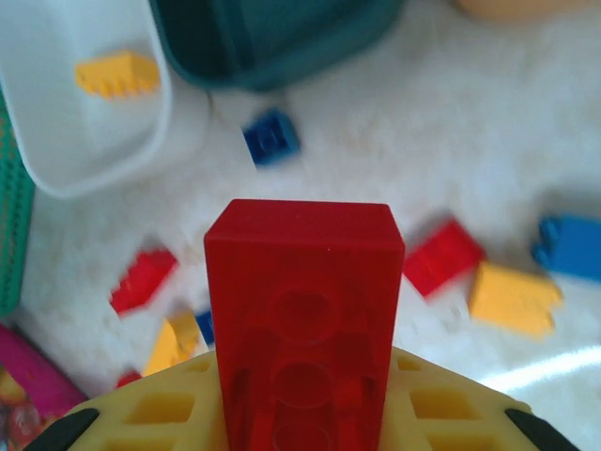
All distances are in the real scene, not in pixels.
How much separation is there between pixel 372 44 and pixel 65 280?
381 millimetres

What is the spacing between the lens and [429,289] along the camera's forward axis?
0.771 ft

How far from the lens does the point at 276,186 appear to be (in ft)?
0.95

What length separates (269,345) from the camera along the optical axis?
6.2 centimetres

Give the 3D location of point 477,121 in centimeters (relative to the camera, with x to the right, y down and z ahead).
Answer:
(11.2, -6.8, 23.2)

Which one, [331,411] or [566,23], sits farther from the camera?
[566,23]

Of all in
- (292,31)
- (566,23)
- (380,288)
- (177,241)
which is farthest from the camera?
(177,241)

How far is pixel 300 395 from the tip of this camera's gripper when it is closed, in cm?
2.9

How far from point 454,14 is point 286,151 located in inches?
5.43

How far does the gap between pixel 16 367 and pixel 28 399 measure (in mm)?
39

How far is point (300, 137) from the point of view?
278 mm

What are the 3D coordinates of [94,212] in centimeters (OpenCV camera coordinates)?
(-20.7, -1.7, 36.8)

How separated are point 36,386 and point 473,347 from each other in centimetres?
41.3

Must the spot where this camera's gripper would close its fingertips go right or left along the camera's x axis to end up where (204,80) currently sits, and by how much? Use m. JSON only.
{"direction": "left", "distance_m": 0.062}

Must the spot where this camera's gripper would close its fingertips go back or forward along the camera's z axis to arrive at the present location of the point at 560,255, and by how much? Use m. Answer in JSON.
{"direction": "forward", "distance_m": 0.102}

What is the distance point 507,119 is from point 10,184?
1.457 feet

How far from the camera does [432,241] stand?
9.12 inches

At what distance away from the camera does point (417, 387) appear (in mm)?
70

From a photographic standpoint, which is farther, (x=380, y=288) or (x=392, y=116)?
(x=392, y=116)

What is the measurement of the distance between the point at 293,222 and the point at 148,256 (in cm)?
28.0

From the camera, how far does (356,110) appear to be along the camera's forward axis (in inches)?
10.26

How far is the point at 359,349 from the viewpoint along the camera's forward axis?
0.06 metres

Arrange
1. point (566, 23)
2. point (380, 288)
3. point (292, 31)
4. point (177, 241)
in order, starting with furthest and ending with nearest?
point (177, 241) > point (292, 31) > point (566, 23) > point (380, 288)

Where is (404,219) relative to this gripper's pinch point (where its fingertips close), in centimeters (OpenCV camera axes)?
(7.1, -4.2, 16.1)

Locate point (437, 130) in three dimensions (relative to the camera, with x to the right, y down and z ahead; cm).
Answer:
(9.0, -6.5, 24.2)

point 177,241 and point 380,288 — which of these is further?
point 177,241

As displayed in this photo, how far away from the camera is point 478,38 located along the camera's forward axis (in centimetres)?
22.8
